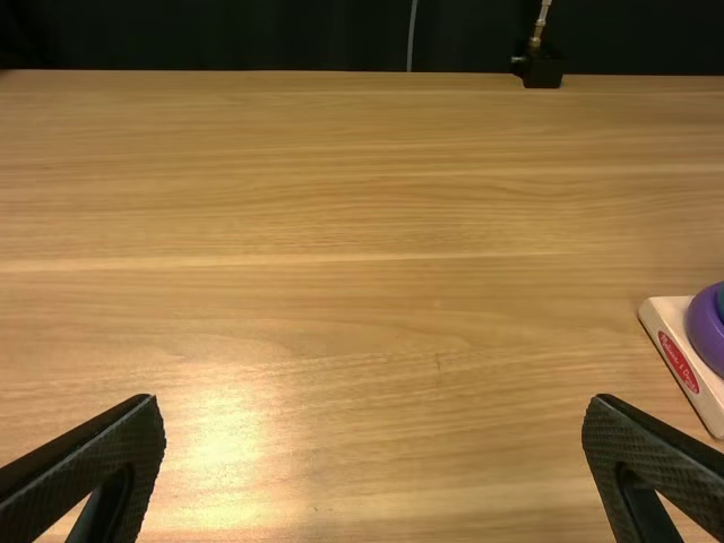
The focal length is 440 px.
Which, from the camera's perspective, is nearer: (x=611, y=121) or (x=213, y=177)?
(x=213, y=177)

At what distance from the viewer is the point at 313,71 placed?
0.56 m

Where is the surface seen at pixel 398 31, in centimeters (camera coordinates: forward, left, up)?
(54.9, -4.1, 29.8)

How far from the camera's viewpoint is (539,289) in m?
0.29

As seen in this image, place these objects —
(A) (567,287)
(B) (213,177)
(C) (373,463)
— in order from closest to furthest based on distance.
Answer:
(C) (373,463) < (A) (567,287) < (B) (213,177)

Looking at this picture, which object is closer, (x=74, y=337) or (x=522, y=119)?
(x=74, y=337)

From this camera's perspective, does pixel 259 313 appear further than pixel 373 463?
Yes

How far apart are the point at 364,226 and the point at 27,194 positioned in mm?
271

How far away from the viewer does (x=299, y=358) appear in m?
0.25

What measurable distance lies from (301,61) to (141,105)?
0.670 feet

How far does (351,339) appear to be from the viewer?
0.26 meters

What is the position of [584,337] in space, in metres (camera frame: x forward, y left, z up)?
(0.265, -0.131, -0.041)

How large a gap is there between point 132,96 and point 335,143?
24.9 centimetres

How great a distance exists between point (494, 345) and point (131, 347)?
0.681 feet

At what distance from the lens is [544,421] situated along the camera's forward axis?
22.5cm

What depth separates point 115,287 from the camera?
28.0 cm

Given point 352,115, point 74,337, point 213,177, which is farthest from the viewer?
point 352,115

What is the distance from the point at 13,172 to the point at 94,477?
0.42 m

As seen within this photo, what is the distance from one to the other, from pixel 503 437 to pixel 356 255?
15.2 cm

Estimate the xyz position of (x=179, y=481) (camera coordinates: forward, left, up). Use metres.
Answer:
(0.197, 0.084, -0.095)

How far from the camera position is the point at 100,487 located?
2.55 inches

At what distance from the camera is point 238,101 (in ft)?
1.60

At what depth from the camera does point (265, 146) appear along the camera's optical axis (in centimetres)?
41.8
